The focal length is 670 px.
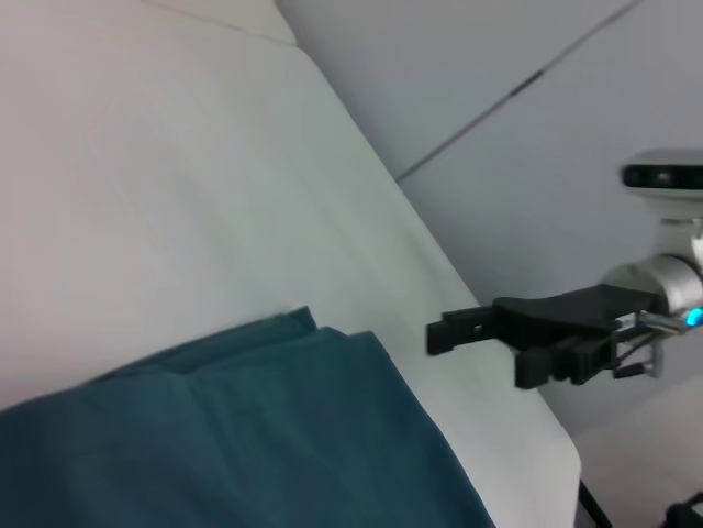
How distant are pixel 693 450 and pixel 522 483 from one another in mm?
2109

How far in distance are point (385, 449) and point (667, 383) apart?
523 mm

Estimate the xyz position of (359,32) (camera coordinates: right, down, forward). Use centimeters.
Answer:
(1.9, -29.4, 83.8)

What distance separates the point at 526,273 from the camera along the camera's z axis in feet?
2.672

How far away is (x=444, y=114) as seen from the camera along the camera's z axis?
0.817m

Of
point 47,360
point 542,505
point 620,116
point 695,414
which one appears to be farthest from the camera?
point 695,414

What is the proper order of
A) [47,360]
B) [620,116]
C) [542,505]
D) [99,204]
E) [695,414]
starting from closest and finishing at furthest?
1. [47,360]
2. [99,204]
3. [542,505]
4. [620,116]
5. [695,414]

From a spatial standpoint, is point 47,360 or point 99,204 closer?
point 47,360

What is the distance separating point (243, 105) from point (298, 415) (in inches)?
13.18

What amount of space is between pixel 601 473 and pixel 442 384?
2230 millimetres

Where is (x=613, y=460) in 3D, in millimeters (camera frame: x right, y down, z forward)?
(990, 708, 2489)

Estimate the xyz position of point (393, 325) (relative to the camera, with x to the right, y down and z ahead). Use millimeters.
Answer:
(43, 49, 577)

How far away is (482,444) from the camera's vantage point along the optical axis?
0.579m

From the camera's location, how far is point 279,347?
0.362 metres

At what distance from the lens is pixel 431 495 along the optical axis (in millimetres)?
389

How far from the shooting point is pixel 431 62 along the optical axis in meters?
0.810

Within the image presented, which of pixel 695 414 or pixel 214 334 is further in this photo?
pixel 695 414

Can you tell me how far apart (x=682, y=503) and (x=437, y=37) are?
202.6 centimetres

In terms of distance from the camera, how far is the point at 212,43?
0.614m

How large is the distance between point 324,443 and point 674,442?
240.5cm

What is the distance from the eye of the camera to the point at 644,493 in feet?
8.130

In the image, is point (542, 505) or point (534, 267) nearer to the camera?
point (542, 505)

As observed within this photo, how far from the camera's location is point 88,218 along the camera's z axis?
0.352 m
